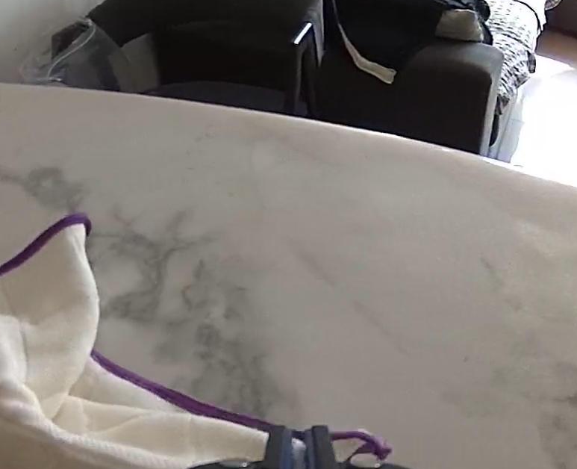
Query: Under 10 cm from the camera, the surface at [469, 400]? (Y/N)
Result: N
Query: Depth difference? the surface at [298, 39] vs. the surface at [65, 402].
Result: approx. 64.2 cm
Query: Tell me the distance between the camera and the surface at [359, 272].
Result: approx. 29.4 cm
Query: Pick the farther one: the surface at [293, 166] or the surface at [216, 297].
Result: the surface at [293, 166]
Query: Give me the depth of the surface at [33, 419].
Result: approx. 17.1 cm
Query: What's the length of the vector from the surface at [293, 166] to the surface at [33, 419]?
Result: approx. 24.7 cm
